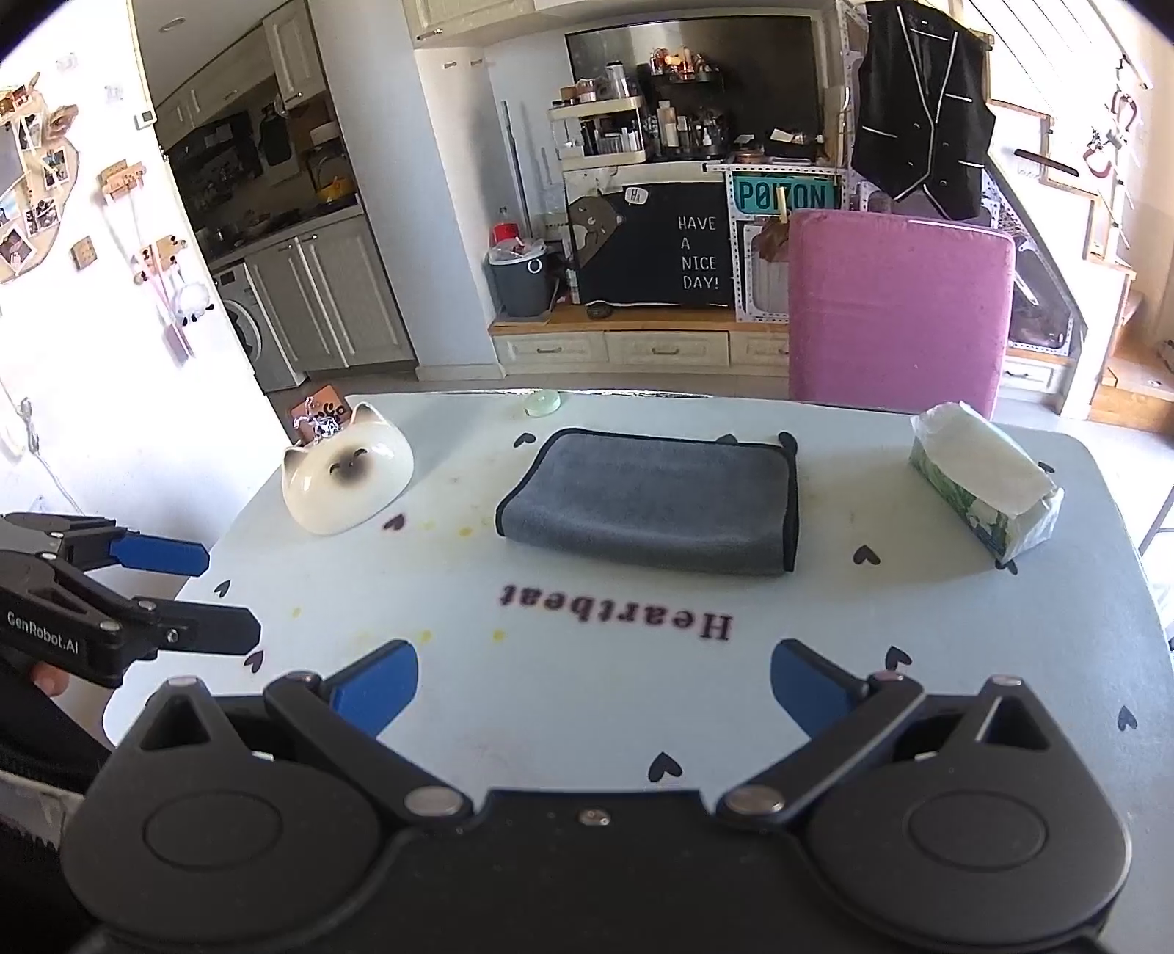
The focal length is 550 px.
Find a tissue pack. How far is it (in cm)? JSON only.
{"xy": [976, 468], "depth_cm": 45.0}
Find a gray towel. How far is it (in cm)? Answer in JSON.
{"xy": [625, 498], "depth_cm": 58.1}
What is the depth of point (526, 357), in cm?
227.7
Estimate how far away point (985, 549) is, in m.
0.458
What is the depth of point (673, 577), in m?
0.512
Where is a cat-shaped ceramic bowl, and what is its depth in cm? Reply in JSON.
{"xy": [340, 481], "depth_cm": 59.5}
